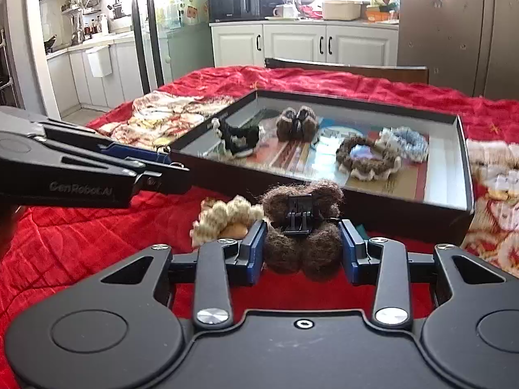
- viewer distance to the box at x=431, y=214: 9.0 in
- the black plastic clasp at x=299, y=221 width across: 0.5 in
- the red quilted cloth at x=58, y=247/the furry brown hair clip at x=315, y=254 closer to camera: the furry brown hair clip
